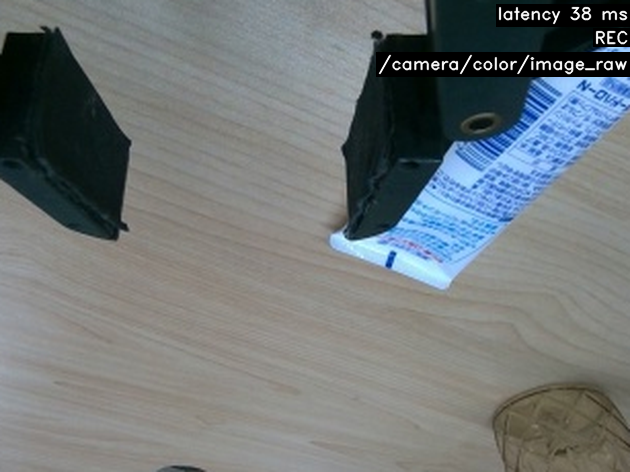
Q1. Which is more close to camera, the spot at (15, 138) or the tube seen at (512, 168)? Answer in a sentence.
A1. That would be the spot at (15, 138).

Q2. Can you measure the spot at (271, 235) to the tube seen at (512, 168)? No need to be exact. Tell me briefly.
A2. Best guess: 97 mm.

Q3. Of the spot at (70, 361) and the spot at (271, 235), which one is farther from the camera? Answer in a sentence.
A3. That's the spot at (70, 361).

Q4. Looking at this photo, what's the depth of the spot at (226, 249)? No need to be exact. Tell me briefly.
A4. 200 mm or so.

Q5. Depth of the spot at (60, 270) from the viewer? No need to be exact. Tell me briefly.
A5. Approximately 203 mm.

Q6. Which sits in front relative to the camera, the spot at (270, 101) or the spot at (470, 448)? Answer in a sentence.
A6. It looks like the spot at (270, 101) is nearer.

